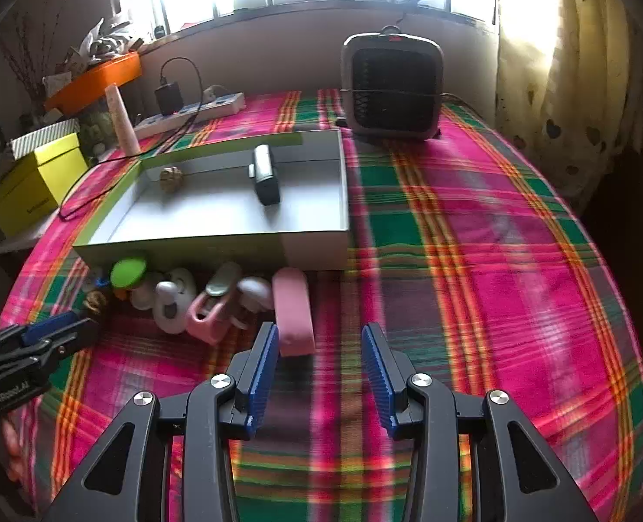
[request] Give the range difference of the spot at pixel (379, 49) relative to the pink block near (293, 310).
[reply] 3.2 inches
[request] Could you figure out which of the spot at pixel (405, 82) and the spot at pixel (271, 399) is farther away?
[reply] The spot at pixel (405, 82)
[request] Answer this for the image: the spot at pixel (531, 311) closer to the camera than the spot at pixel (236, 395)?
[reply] No
